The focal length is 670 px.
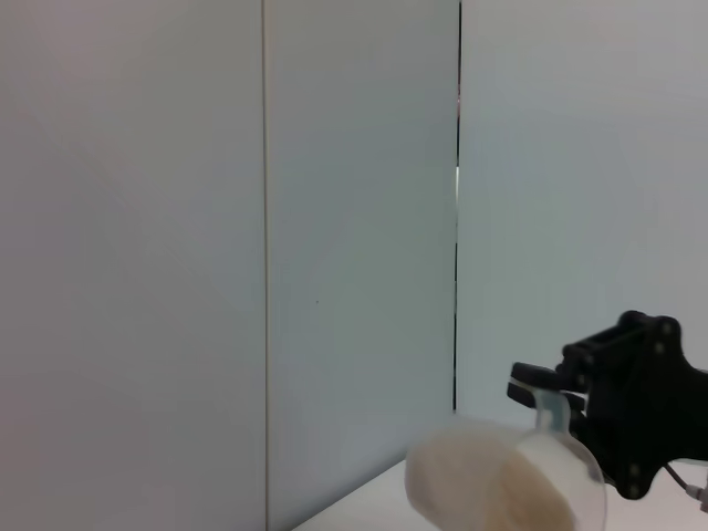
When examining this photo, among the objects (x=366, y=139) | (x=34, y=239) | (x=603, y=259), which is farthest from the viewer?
(x=603, y=259)

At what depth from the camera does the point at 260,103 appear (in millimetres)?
579

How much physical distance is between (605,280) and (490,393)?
0.712 ft

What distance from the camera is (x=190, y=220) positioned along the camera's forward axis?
1.713 ft

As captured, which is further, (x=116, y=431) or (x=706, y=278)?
(x=706, y=278)

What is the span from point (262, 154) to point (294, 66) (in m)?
0.093

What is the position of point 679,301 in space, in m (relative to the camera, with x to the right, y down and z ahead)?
(0.385, 0.038, 0.787)

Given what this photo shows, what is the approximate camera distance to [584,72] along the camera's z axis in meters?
0.816

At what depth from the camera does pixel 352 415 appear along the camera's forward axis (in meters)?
0.727

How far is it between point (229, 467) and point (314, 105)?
338 millimetres

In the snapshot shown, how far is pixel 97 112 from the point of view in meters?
0.449

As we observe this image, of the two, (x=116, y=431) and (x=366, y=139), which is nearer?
(x=116, y=431)

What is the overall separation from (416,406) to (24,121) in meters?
0.584

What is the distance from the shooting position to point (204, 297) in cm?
53.8

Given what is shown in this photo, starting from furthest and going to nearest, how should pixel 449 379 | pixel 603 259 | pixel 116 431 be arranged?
pixel 449 379, pixel 603 259, pixel 116 431

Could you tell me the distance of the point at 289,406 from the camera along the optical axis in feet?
2.088

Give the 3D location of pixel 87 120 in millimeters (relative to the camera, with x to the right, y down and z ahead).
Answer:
(-168, -97, 443)

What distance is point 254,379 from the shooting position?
59.4cm

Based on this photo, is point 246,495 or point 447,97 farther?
point 447,97

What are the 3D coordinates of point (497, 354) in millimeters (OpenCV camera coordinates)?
(203, 116, 909)

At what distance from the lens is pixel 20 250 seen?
0.411 m

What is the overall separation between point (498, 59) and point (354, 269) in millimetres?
362

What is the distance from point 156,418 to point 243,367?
0.315ft
